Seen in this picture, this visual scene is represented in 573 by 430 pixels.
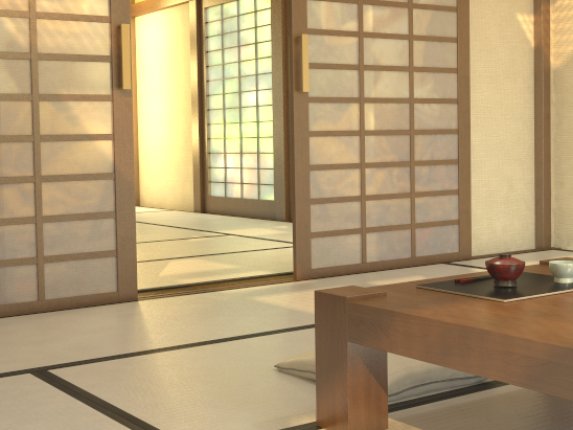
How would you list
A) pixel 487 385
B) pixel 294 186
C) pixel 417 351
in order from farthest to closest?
pixel 294 186, pixel 487 385, pixel 417 351

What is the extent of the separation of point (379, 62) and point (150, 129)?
5.83 meters

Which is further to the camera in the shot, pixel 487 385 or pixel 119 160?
pixel 119 160

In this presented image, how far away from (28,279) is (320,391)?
2.08 metres

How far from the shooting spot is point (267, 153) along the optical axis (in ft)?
28.8

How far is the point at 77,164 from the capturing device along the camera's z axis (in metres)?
4.16

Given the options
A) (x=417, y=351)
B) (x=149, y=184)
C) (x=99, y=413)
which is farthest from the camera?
(x=149, y=184)

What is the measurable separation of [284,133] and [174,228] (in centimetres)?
138

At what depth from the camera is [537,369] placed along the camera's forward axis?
5.98ft

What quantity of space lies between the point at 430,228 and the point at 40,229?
2399mm

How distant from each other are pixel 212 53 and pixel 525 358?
7959 millimetres

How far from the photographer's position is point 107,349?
3.30m

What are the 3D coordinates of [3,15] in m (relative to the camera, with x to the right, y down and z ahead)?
(-1.22, -0.86, 3.92)

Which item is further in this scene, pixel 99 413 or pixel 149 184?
pixel 149 184

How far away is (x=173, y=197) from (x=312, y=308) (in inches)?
251

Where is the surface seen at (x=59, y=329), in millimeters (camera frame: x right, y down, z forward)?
(-910, 456, 3682)

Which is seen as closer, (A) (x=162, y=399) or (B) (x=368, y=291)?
(B) (x=368, y=291)

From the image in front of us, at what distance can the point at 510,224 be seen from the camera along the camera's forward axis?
19.8 ft

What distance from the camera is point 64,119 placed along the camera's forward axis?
411 centimetres

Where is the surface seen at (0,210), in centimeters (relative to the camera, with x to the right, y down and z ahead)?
(-124, -2, 397)

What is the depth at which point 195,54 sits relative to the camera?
9.61 m

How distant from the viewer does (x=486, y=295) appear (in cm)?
229

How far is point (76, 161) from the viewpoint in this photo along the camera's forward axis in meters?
4.16
